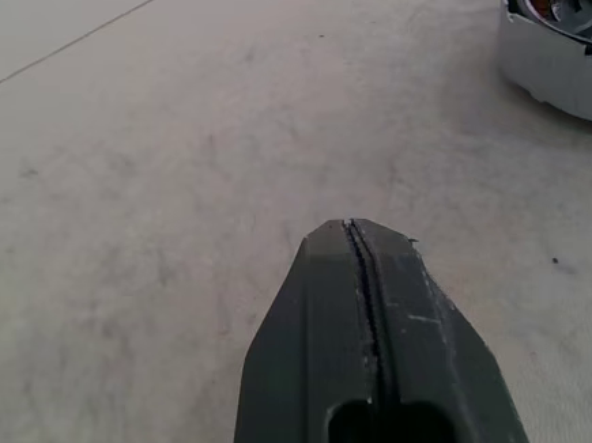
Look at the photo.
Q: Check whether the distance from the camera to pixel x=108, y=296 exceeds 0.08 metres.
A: yes
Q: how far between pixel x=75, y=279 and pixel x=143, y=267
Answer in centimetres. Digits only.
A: 2.2
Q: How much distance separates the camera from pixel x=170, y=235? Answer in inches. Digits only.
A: 6.5
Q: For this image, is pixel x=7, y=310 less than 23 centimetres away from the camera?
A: yes
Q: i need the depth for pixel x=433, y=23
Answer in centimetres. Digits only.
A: 22.6
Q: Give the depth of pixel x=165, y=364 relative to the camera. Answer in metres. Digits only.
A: 0.134
